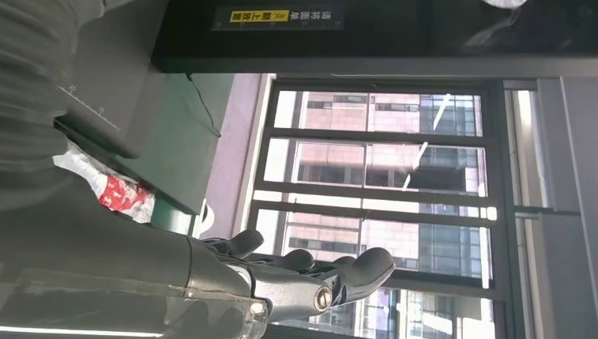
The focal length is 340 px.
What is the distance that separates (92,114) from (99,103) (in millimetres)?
20

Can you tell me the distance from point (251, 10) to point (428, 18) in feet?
0.83

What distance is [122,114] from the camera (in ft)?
1.51

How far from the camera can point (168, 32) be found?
523 millimetres

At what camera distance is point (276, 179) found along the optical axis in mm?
2793

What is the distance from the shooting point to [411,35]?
17.88 inches

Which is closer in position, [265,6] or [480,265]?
[265,6]

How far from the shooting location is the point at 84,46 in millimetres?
391

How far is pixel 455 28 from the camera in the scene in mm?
446

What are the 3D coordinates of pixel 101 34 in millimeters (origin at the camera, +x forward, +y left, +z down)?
(415, 242, -166)

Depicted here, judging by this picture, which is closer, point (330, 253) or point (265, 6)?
point (265, 6)

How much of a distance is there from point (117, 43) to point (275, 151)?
2.45m

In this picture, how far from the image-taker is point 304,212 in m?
2.64

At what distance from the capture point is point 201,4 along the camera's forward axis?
20.85 inches

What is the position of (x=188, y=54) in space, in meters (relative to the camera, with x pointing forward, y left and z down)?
(0.505, 0.164, -0.171)

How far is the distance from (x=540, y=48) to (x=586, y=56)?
5.0 centimetres

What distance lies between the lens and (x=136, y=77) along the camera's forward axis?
48.1cm

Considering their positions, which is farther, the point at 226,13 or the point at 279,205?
the point at 279,205

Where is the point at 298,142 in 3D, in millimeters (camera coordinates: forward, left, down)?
(2888, 6, -226)

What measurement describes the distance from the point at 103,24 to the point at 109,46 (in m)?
0.03

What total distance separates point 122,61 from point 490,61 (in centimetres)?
48.3
